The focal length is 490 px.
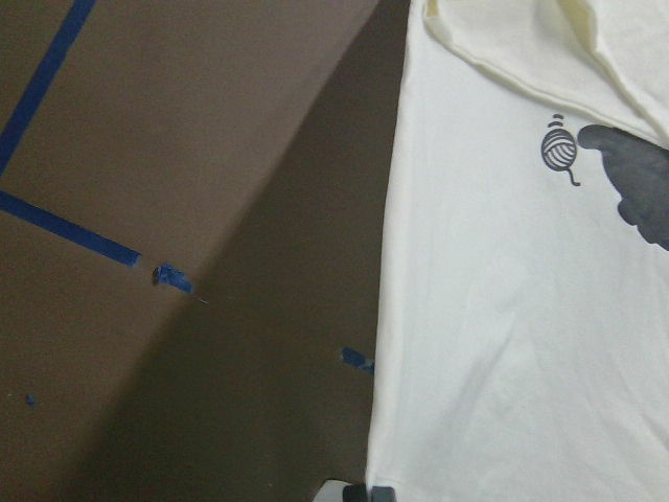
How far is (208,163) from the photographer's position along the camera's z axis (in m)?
0.30

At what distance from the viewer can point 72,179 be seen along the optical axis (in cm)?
28.5

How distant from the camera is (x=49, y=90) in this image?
0.914 feet

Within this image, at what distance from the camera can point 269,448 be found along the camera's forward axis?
1.057 ft

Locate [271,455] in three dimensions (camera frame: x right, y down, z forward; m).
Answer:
(-0.042, 0.134, 0.323)

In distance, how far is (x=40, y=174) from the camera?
0.920 ft

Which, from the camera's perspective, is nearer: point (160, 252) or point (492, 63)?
point (160, 252)

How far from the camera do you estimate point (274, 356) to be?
0.32 meters

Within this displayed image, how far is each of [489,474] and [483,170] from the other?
19.0 centimetres

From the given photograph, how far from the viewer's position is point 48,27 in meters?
0.28

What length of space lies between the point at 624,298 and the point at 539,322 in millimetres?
73

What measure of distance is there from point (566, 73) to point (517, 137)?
0.196 ft

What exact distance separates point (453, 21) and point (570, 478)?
1.008ft

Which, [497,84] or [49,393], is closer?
[49,393]

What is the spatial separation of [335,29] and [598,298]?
0.25 metres

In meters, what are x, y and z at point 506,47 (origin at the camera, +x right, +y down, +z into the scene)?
(0.116, -0.139, 0.327)

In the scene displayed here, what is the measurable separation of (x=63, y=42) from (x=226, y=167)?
115 mm

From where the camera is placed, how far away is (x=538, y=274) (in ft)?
1.04

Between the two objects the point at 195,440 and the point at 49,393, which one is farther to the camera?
the point at 195,440

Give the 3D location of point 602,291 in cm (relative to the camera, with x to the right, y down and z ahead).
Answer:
(18.3, 2.6, 33.3)

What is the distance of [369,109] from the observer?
326 millimetres
